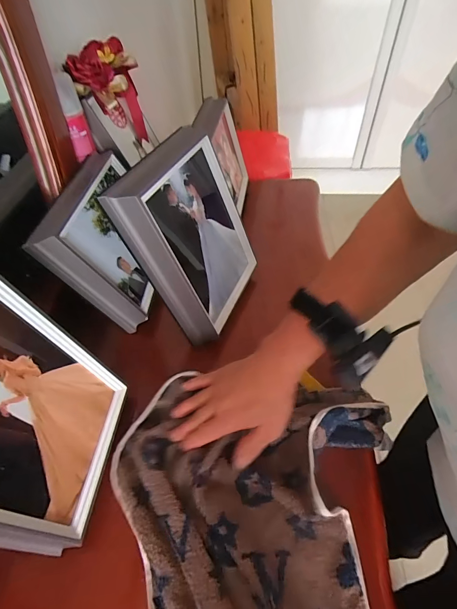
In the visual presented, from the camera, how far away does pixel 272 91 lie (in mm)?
1022

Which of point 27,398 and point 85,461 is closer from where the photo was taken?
point 27,398

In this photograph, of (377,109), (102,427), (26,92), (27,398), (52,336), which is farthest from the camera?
(377,109)

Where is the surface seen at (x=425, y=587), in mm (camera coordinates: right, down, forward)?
(355, 511, 604)

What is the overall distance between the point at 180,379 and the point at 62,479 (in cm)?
15.2

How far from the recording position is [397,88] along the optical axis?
1517 millimetres

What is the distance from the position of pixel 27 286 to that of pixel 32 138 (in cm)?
19.9

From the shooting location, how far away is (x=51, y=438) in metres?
0.309

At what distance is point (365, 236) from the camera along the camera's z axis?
1.005ft

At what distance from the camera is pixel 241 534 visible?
322mm

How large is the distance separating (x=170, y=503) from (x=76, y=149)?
494 millimetres

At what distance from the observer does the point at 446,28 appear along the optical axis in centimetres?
135.2

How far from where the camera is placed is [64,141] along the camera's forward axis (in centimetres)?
47.5

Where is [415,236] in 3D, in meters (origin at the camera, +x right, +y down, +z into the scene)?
(0.164, -0.059, 0.294)

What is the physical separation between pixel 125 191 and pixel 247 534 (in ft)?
1.163

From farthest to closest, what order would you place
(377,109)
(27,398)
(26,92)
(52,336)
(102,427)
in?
(377,109) → (26,92) → (102,427) → (52,336) → (27,398)

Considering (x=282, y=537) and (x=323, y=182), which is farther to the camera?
(x=323, y=182)

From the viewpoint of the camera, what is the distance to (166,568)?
0.983 feet

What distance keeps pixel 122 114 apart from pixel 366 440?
66.0 centimetres

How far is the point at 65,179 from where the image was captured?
487 millimetres

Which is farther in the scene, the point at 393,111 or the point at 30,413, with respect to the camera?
the point at 393,111

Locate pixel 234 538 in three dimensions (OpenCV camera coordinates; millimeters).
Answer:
(6, 221, 315)

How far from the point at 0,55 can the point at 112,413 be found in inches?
17.00
